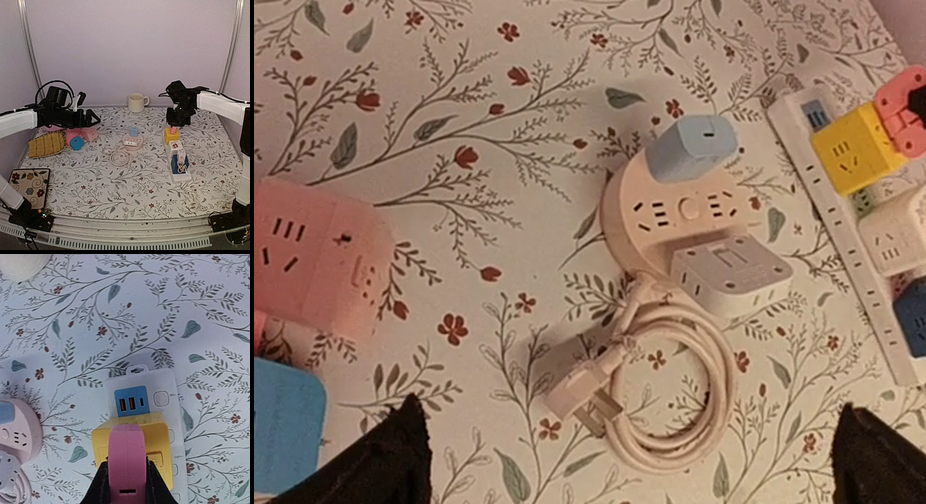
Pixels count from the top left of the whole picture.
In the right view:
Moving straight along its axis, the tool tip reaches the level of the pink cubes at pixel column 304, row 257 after 8cm.
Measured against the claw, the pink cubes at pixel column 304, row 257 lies left.
